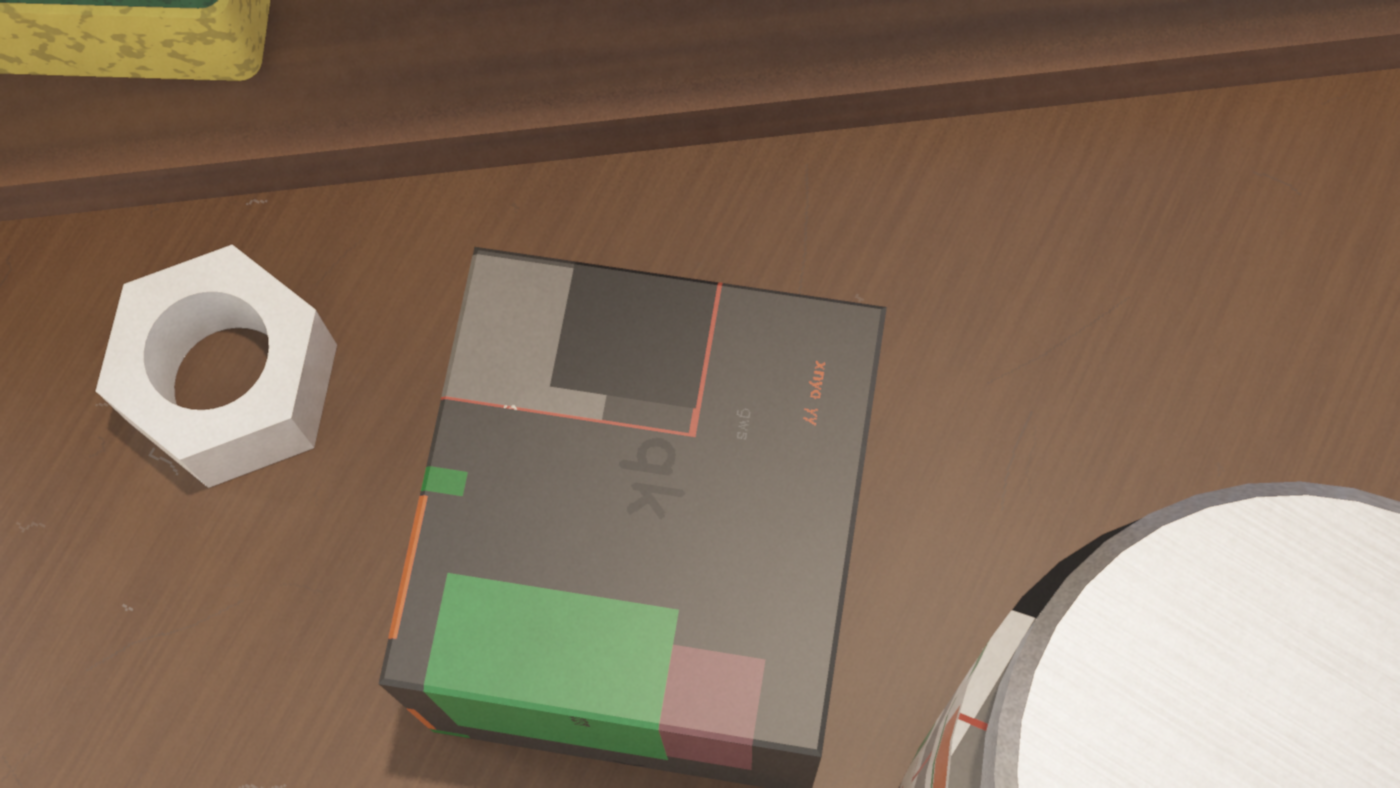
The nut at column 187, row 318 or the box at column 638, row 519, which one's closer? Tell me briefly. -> the box
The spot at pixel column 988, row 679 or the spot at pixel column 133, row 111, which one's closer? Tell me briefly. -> the spot at pixel column 988, row 679
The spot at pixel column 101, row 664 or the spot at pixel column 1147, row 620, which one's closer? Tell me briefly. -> the spot at pixel column 1147, row 620
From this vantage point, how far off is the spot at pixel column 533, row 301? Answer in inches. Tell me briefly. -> About 10.6 inches from the camera.
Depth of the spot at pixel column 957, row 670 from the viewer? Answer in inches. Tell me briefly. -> About 11.8 inches from the camera.
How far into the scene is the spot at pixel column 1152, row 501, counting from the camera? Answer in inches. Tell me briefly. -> Roughly 12.1 inches.
